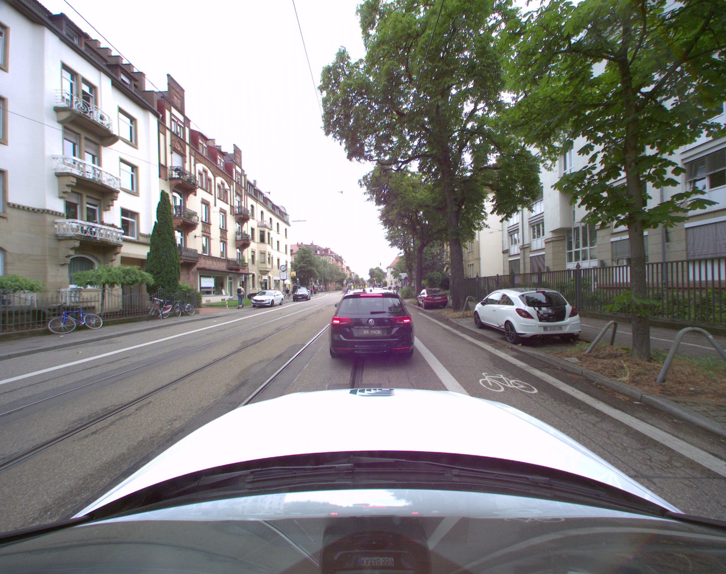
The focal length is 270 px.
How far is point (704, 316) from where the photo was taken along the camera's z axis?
7.48m

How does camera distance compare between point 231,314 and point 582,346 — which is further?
point 231,314

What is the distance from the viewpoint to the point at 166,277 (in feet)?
51.9

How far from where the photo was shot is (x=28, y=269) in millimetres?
13861

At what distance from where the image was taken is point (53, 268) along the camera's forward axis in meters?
14.6

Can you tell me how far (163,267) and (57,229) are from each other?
5477 mm

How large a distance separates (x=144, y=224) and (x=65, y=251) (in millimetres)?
6741

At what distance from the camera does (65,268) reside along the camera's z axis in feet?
49.8

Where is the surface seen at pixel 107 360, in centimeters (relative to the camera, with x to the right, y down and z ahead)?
(-600, 170, 624)

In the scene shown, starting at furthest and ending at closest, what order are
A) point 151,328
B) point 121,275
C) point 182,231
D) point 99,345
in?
point 182,231 > point 121,275 > point 151,328 > point 99,345

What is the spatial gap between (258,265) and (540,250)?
121 ft

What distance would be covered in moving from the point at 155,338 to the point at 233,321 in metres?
4.47

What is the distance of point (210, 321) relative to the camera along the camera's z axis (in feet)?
46.3

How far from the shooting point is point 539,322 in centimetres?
691

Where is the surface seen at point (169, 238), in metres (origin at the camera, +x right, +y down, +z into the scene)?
(-11.84, -2.73, 16.19)

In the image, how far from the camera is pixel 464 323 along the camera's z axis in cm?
1112

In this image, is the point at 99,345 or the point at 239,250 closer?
the point at 99,345

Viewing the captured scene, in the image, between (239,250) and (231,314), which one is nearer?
(231,314)

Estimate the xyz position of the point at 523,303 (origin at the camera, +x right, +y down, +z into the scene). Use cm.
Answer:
(417, 47, 728)

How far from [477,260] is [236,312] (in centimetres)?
3044

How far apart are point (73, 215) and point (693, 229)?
3508cm

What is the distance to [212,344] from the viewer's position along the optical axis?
7.70 m

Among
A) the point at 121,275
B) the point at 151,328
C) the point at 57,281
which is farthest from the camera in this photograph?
the point at 57,281
